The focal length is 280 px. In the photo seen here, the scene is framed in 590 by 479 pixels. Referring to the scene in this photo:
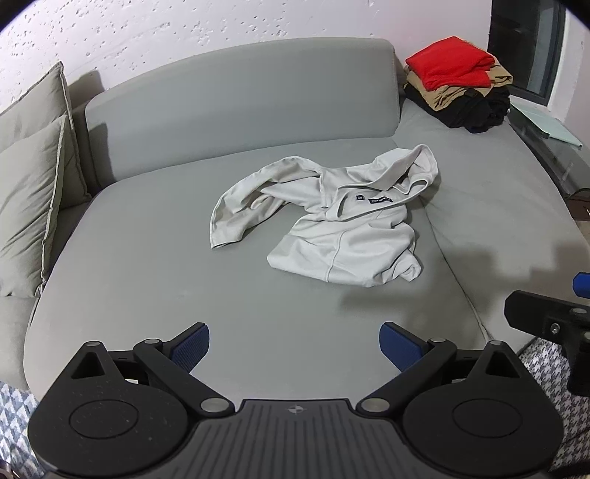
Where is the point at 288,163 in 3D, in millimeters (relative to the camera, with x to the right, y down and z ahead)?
(-15, -206, 606)

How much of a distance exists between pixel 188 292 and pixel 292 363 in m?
0.213

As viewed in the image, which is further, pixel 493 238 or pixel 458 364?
pixel 493 238

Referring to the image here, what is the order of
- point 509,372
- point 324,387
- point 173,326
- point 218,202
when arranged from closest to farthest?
point 509,372 < point 324,387 < point 173,326 < point 218,202

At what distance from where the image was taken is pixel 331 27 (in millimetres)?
547

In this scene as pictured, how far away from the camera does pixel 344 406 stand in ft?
0.188

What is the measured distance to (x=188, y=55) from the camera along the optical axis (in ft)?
1.954

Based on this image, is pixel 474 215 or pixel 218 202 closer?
pixel 474 215

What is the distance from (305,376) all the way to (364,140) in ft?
1.889

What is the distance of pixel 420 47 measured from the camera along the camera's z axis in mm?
561

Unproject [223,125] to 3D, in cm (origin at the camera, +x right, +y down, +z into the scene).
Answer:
(-18.9, -33.5, 64.5)

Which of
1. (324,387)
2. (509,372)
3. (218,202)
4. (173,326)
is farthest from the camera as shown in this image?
(218,202)

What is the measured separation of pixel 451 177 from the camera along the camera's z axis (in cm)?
46.0

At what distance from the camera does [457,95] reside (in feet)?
1.560

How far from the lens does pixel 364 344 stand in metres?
0.343

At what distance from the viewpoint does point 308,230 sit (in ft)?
1.579

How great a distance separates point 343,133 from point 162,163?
0.520m

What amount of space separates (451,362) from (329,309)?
308 mm

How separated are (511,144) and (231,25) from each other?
762mm

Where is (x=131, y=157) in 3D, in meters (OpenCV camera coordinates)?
(-0.500, -0.290, 0.688)

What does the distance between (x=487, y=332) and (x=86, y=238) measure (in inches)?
34.81

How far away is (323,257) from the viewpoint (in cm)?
43.7
